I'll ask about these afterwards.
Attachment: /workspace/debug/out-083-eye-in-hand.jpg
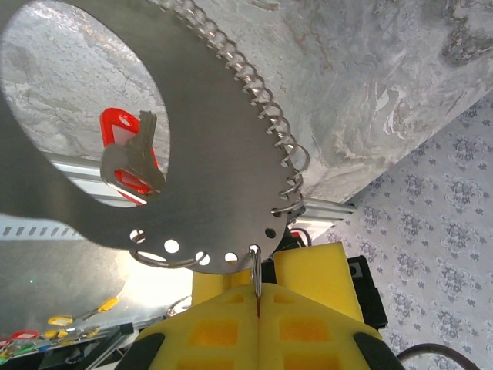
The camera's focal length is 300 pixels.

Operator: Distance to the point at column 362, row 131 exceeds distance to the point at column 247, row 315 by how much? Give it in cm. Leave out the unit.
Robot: 37.3
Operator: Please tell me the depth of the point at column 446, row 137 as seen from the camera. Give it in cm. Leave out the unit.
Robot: 60.6
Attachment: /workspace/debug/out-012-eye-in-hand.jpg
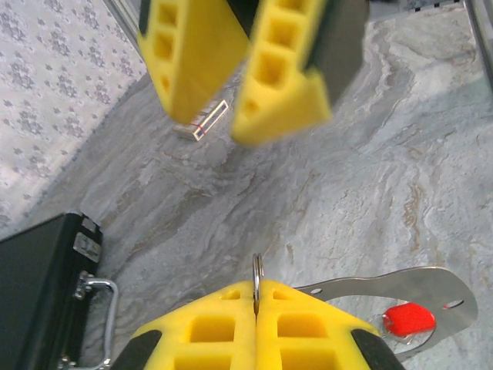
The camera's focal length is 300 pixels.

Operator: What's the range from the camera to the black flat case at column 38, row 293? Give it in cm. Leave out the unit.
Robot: 31.5
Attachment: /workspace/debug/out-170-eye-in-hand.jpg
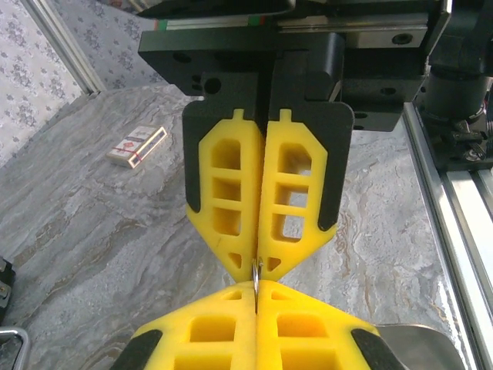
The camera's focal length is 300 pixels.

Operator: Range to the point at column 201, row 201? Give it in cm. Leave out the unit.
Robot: 10.7
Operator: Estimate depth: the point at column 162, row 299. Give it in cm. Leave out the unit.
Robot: 30.7
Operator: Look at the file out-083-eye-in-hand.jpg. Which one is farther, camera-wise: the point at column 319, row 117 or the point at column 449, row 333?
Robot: point at column 449, row 333
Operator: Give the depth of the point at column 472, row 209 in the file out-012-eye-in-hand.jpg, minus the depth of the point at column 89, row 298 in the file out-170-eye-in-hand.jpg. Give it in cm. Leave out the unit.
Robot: -5.6
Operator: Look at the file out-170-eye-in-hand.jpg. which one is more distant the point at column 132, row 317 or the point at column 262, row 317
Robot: point at column 132, row 317
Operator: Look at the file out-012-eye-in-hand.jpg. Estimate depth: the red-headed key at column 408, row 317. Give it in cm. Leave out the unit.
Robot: 23.1
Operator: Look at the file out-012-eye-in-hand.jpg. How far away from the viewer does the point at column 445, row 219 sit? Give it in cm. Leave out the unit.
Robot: 27.6
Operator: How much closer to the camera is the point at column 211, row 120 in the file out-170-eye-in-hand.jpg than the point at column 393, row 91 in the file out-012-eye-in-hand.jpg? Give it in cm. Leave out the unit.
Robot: 30.7
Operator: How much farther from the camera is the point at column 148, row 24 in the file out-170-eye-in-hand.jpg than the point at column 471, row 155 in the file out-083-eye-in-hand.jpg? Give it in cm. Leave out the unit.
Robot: 10.3
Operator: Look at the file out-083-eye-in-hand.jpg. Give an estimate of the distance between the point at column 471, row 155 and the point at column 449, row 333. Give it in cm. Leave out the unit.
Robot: 34.1
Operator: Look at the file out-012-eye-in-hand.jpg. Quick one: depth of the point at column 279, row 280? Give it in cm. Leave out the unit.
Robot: 29.7
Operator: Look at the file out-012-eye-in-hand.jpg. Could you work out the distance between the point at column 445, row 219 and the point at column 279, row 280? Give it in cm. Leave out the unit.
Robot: 16.4
